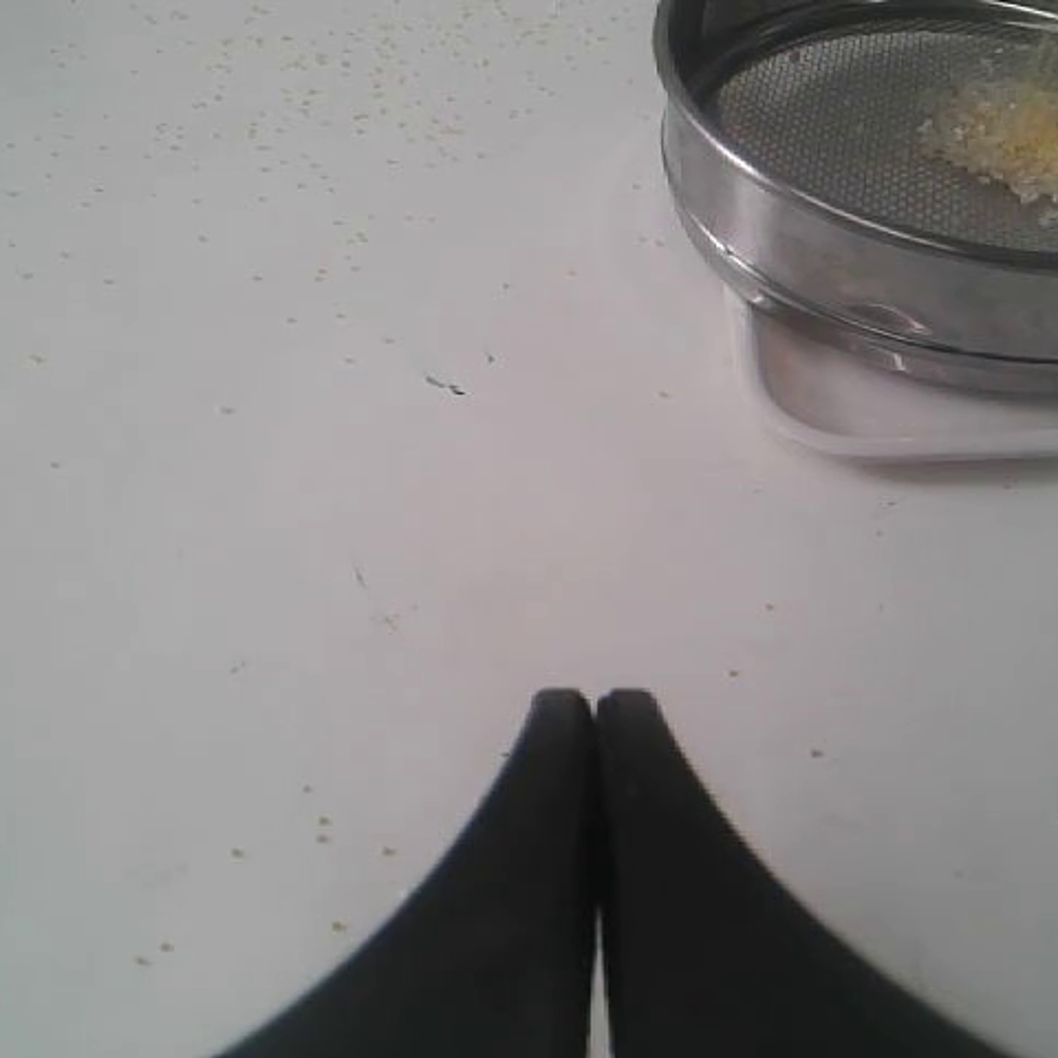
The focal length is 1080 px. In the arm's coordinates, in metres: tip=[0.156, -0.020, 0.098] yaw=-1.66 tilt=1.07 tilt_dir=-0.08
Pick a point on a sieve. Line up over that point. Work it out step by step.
Sieve: pixel (955, 292)
Spot straight below the gripper: (593, 1037)
Offset right in the picture ~ 0.090 m
Offset up in the picture ~ 0.156 m
Picture right, in the arm's axes = (cos(yaw), sin(yaw)) = (cos(-1.66), sin(-1.66)) = (-0.089, -0.996)
Picture up, in the arm's axes = (-sin(yaw), cos(yaw)) = (0.996, -0.089)
Move = offset right * picture right + offset up * picture up = 0.090 * (-0.089, -0.996) + 0.156 * (0.996, -0.089) = (0.147, -0.104) m
Target = tip + move = (0.156, -0.020) + (0.147, -0.104) = (0.303, -0.124) m
Distance to move = sqrt(0.147**2 + (-0.104)**2) = 0.180 m
Lined up before the move (within 0.02 m)? 0.180 >= 0.02, so no
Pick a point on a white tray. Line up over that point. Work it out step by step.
White tray: pixel (840, 406)
Spot straight below the gripper: (593, 1037)
Offset right in the picture ~ 0.071 m
Offset up in the picture ~ 0.161 m
Picture right, in the arm's axes = (cos(yaw), sin(yaw)) = (cos(-1.66), sin(-1.66)) = (-0.089, -0.996)
Picture up, in the arm's axes = (-sin(yaw), cos(yaw)) = (0.996, -0.089)
Move = offset right * picture right + offset up * picture up = 0.071 * (-0.089, -0.996) + 0.161 * (0.996, -0.089) = (0.154, -0.085) m
Target = tip + move = (0.156, -0.020) + (0.154, -0.085) = (0.310, -0.105) m
Distance to move = sqrt(0.154**2 + (-0.085)**2) = 0.176 m
Lined up before the move (within 0.02 m)? 0.176 >= 0.02, so no
